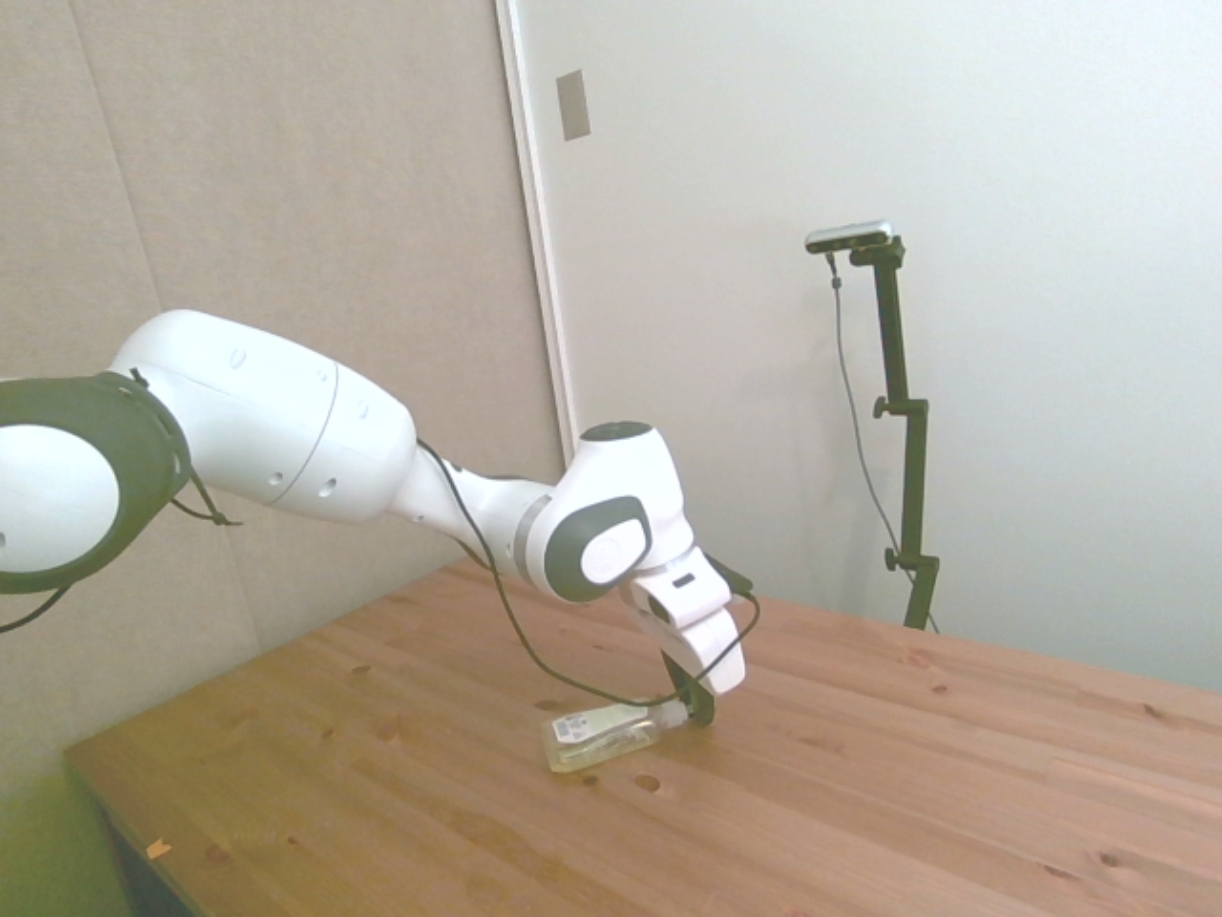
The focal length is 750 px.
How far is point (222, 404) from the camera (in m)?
0.442
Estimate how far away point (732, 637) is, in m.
0.686
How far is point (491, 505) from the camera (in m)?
0.701
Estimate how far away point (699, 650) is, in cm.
67.5
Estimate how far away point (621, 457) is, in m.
0.662
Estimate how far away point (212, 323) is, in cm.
45.3
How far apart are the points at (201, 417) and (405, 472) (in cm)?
13.6
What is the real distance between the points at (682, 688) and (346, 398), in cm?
49.7
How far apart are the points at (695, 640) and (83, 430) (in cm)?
48.9
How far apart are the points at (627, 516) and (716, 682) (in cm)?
18.0
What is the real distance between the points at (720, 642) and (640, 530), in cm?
13.0
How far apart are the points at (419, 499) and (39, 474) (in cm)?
32.3
